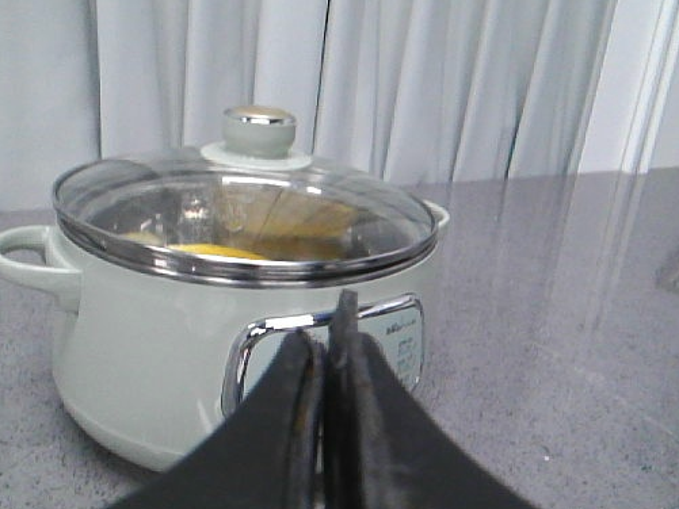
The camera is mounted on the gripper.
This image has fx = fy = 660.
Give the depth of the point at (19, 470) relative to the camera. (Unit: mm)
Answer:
I'd estimate 387 mm.
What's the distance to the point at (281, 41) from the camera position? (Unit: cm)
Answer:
Its depth is about 84.9 cm.
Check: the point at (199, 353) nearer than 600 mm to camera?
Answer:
yes
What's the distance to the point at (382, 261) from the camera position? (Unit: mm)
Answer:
353 mm.
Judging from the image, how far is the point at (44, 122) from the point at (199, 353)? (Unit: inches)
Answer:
Looks like 20.7 in.
